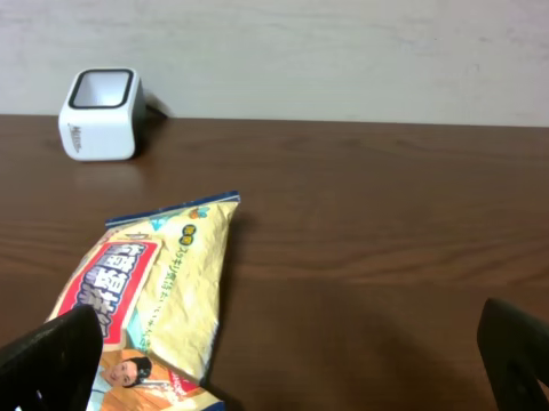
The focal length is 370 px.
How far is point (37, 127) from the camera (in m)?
0.55
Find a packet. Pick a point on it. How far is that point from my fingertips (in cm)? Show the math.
Where the fingertips would meet: pixel (282, 340), depth ≈ 9.5 cm
Packet: pixel (145, 277), depth ≈ 24.6 cm
Ahead = object depth - fingertip depth = 24.6 - 9.5 = 15.1 cm
Right of the fingertips ≈ -9.2 cm
Down from the fingertips ≈ 1.4 cm
Distance = √(ahead² + right² + down²) = √(15.1² + (-9.2)² + 1.4²) = 17.7 cm
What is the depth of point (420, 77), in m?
0.55
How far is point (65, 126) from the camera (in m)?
0.44
